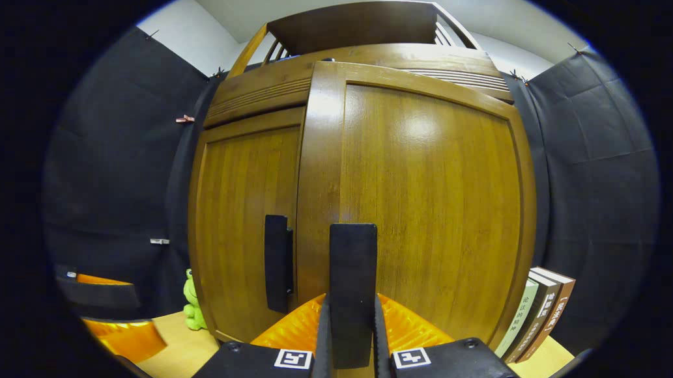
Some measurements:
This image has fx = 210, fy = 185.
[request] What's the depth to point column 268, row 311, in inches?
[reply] 10.5 in
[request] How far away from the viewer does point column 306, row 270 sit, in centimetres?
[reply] 16.3 cm
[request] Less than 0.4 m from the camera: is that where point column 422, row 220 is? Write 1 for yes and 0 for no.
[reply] 1
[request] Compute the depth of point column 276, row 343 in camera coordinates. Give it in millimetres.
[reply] 71 mm
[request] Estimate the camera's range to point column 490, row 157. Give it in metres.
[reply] 0.185 m
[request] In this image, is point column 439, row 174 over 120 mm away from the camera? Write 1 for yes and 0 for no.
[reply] 1
